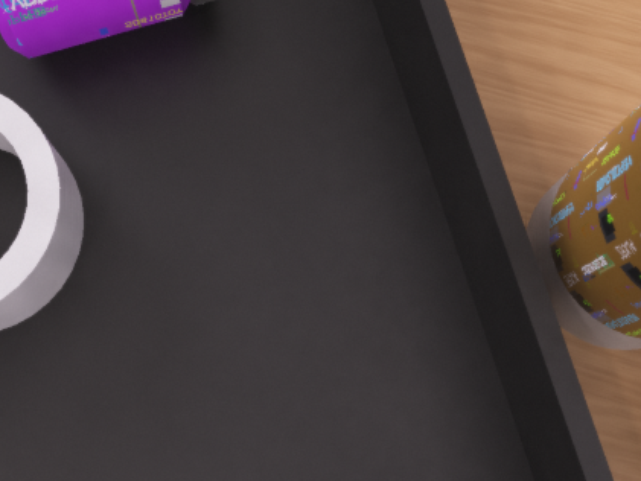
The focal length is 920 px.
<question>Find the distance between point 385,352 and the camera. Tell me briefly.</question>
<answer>Point 385,352 sits about 41.6cm away.</answer>
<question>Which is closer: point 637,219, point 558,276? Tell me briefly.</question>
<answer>Closer: point 637,219</answer>
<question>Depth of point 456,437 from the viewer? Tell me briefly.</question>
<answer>Somewhere near 40.9cm.</answer>
